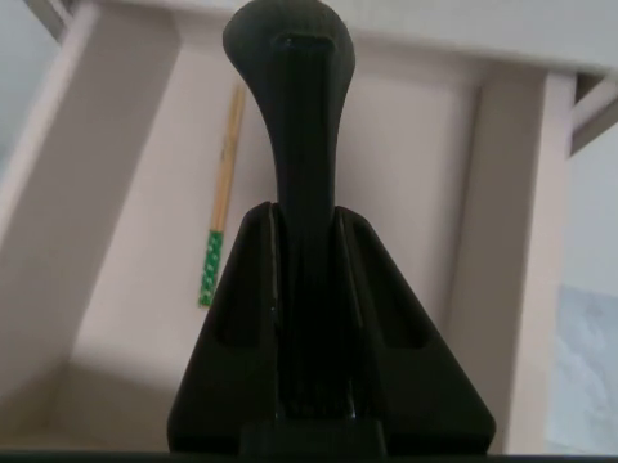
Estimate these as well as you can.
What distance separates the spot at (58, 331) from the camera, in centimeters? 34.4
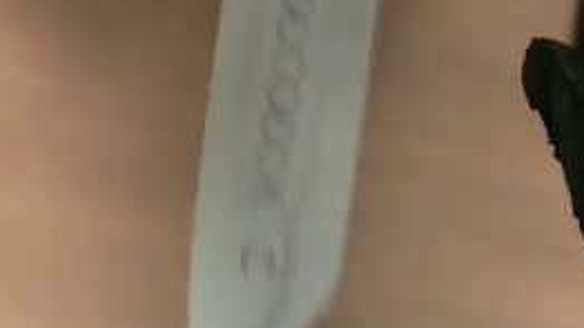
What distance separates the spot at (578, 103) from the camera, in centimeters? 11.8
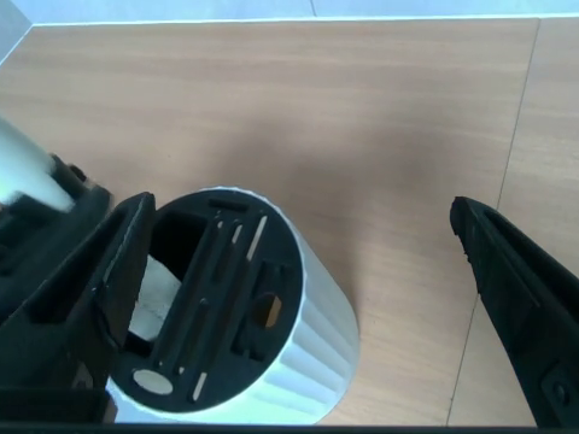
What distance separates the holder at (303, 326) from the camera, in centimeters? 22.9
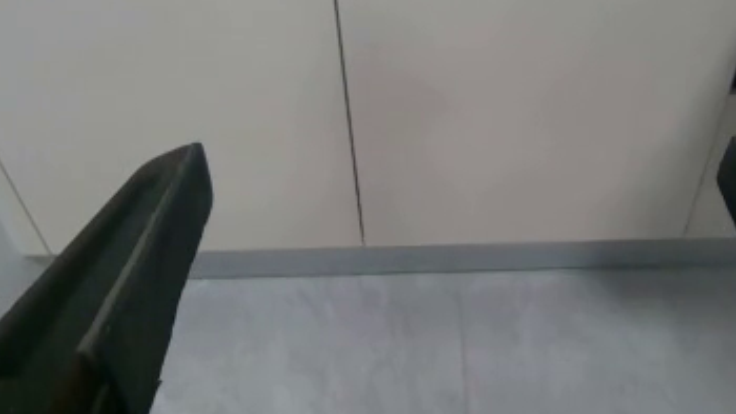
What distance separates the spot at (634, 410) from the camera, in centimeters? 81.9
